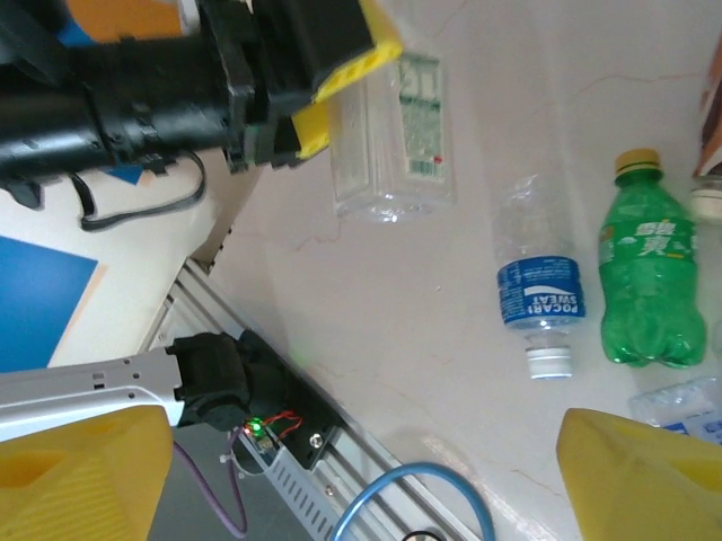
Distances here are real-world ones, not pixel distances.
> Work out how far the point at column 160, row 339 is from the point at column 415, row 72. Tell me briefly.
Just about 63.8 cm.
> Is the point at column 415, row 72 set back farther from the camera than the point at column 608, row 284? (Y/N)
N.
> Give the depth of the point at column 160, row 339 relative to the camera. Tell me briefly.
72.1 cm from the camera.
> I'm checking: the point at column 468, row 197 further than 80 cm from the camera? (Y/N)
N.
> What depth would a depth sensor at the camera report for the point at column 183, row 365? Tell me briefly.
Maybe 41.7 cm.
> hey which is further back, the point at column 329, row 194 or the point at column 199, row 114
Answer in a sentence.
The point at column 329, row 194 is the more distant one.
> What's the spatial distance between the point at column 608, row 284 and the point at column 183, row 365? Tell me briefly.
approx 36.8 cm
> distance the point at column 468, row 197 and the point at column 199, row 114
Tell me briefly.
Roughly 31.0 cm in a straight line.
